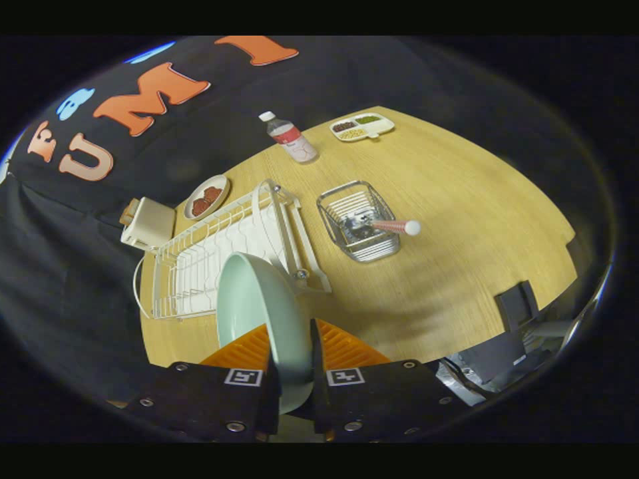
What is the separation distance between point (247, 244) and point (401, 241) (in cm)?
29.6

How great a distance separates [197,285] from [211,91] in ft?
2.108

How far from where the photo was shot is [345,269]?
341mm

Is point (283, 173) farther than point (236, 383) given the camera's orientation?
Yes

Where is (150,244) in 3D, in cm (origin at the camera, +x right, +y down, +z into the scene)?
(-53.2, 1.2, 54.3)

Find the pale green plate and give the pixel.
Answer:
(263, 319)

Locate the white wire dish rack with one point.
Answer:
(230, 239)

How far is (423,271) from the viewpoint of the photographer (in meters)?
0.294

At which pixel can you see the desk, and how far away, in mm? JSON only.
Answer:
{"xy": [456, 199], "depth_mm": 323}

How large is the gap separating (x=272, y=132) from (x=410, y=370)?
48.9cm

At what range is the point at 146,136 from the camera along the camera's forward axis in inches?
18.75

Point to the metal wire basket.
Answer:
[358,221]

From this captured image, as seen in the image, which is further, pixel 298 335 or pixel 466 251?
pixel 466 251

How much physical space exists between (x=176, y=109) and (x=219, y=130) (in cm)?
18.2

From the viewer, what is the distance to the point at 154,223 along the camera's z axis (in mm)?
553

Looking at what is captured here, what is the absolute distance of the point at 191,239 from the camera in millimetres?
531

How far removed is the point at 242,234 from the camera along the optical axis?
45.5 cm

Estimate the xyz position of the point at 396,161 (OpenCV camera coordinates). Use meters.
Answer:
(0.162, -0.182, 0.405)

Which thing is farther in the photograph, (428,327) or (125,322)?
(125,322)

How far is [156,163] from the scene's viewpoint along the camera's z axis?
583 mm

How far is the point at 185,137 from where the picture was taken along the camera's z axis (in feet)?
1.803

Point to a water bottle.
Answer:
(289, 136)

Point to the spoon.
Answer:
(395,227)
